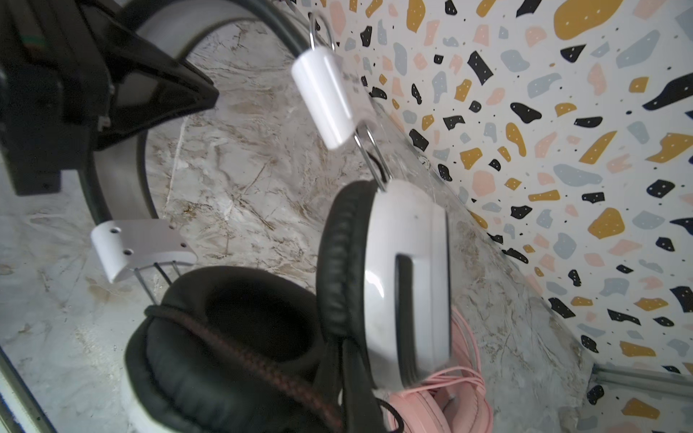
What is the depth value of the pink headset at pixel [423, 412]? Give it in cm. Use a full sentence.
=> Relative to the camera, the pink headset at pixel [423, 412] sits at a depth of 32.3 centimetres.
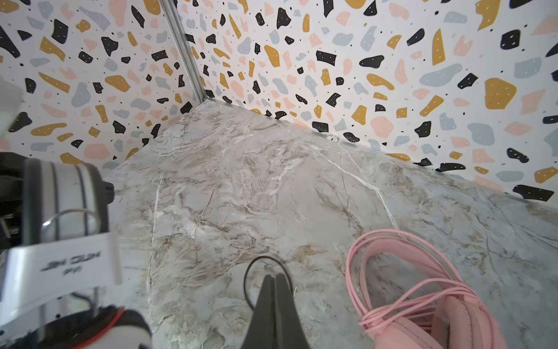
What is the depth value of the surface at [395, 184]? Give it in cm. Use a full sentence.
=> Relative to the camera, the surface at [395, 184] sits at a depth of 47.7 centimetres.
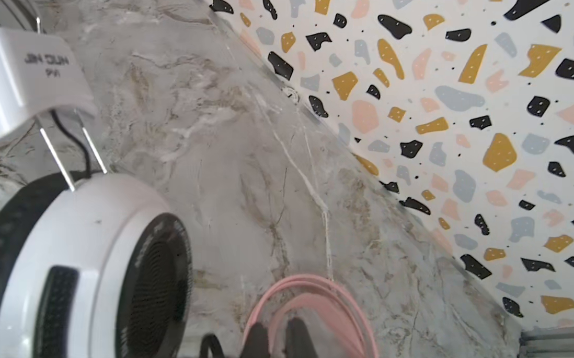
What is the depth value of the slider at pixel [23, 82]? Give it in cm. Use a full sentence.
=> Relative to the camera, the slider at pixel [23, 82] sits at a depth of 11.9 centimetres.
